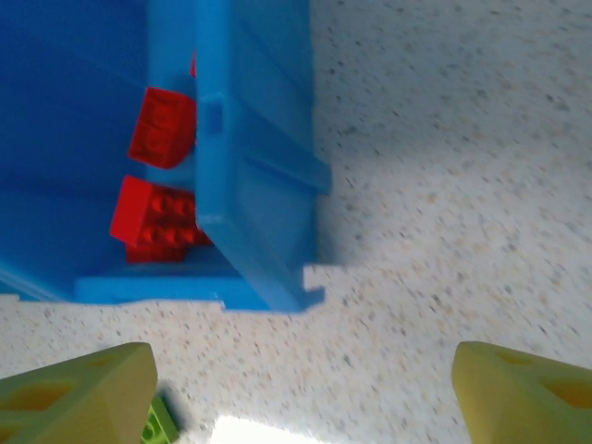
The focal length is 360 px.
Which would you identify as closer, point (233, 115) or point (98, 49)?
point (233, 115)

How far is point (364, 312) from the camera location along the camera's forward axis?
0.198 meters

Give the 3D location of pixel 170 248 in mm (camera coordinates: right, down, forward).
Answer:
(-77, 14, 219)

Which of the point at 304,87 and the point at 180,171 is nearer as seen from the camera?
the point at 304,87

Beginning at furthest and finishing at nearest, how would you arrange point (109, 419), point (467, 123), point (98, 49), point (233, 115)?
1. point (98, 49)
2. point (467, 123)
3. point (233, 115)
4. point (109, 419)

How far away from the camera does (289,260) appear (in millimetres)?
165

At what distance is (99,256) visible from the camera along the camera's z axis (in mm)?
216

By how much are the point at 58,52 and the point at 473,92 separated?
22.7cm

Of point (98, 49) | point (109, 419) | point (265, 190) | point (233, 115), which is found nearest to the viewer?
point (109, 419)

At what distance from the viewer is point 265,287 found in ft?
0.448

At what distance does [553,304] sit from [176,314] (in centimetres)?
21.8

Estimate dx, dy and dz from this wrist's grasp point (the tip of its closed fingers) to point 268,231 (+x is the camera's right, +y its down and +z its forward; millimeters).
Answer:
(-13, -32, 49)

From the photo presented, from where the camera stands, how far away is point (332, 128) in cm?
21.1

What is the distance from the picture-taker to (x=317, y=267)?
0.687ft

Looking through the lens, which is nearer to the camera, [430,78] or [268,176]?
[268,176]

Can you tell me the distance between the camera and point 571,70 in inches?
6.59

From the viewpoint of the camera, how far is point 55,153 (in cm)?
19.6

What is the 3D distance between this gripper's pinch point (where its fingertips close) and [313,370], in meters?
0.124

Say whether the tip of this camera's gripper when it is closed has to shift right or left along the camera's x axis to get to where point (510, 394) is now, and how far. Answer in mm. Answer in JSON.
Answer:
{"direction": "right", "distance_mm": 40}

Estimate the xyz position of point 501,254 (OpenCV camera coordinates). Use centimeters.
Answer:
(9.9, 1.4, 17.4)

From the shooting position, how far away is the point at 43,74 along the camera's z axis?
0.635ft

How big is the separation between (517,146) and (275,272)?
0.442 feet

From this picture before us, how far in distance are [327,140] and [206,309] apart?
0.435 ft

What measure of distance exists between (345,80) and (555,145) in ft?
0.368

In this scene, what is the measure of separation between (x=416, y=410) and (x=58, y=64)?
10.62 inches

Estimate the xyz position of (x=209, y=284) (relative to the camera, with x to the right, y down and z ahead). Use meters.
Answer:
(-0.041, 0.028, 0.171)

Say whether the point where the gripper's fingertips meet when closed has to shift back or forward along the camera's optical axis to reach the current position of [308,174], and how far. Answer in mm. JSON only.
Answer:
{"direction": "forward", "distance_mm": 79}
